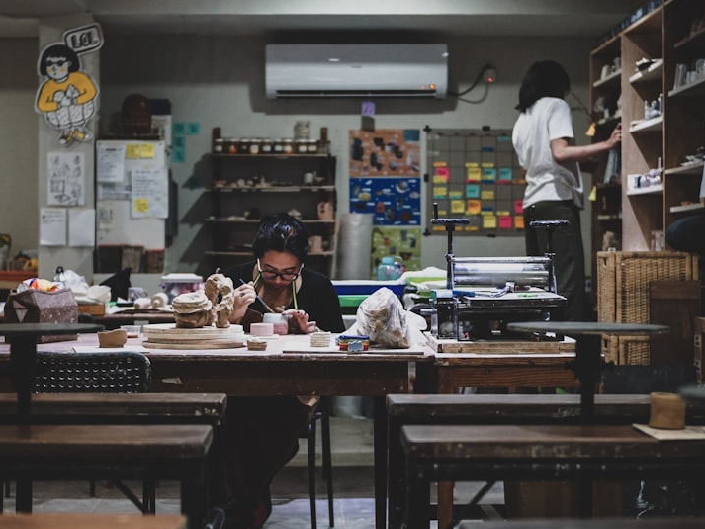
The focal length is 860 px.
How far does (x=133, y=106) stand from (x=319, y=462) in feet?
13.4

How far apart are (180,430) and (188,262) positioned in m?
6.09

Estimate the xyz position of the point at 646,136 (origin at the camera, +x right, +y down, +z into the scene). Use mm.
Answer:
(2200, -956, 6426)

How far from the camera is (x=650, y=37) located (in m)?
6.43

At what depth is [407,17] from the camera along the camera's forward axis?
23.9 feet

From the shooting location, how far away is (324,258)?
7.98 m

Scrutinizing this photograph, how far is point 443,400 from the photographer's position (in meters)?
2.47

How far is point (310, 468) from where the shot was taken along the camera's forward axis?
3.52m

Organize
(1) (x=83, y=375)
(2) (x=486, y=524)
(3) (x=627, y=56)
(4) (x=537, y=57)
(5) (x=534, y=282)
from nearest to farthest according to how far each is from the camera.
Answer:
(2) (x=486, y=524)
(1) (x=83, y=375)
(5) (x=534, y=282)
(3) (x=627, y=56)
(4) (x=537, y=57)

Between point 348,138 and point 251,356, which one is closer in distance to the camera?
point 251,356

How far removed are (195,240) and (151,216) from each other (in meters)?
0.72

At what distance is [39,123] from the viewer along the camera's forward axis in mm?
7341

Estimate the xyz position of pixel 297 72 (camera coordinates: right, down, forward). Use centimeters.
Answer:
(-49, -171, 765)

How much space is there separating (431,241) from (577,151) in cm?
318

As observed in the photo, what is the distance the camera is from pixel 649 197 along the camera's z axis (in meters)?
6.47

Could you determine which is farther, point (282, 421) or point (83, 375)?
point (282, 421)

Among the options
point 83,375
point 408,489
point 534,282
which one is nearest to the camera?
point 408,489

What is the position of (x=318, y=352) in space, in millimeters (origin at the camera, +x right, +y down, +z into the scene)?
(-118, 309, 3005)

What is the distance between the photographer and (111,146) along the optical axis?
7.28 metres

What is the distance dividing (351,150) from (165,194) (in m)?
1.78

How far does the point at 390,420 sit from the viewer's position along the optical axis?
2.62 m

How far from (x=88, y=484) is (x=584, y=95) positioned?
578 centimetres
